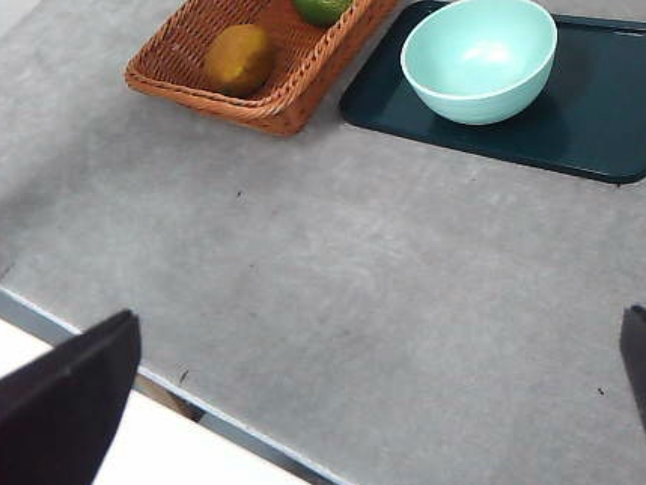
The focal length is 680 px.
Q: What's the along-axis gap between the gripper tips and the plate @ (612, 101), in m?
A: about 0.403m
Q: What's the sideways correction so the jaws line up with the plate @ (612, 101), in m?
A: 0.178m to the right
